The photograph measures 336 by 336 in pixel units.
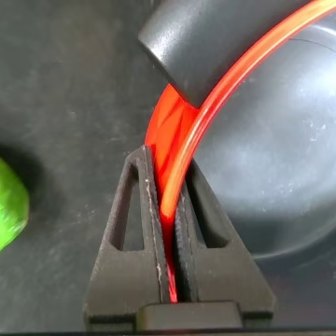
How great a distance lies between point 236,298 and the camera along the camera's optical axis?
0.070 metres

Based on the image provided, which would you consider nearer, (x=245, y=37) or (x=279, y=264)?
(x=245, y=37)

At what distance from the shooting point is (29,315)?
0.194 meters

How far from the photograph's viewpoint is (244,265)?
0.077 metres

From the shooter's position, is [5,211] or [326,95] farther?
[326,95]

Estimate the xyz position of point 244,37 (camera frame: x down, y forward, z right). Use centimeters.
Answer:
(-3.3, 7.9, 1.9)

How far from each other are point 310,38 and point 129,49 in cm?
8.8

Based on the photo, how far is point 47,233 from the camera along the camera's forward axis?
0.180 m

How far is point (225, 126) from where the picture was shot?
16.1 centimetres

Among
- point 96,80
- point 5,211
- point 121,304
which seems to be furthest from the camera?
point 96,80

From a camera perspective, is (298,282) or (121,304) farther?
(298,282)

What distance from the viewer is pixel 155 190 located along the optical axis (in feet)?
0.315

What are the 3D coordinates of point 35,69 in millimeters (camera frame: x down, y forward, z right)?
(-52, 152, -70)

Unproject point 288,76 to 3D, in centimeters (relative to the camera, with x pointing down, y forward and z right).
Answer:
(-4.5, 15.7, 5.9)

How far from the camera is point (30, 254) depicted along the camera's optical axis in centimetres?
18.2

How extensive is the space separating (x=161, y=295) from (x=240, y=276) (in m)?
0.020

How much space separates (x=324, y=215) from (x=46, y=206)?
165 mm

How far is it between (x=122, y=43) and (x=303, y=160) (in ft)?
0.386

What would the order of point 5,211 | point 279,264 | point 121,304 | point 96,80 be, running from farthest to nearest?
point 279,264, point 96,80, point 5,211, point 121,304

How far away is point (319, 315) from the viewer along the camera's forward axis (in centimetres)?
16.0

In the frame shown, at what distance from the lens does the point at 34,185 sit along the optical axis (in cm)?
17.0

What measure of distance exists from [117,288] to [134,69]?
12.2cm

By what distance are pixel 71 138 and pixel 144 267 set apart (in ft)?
0.364
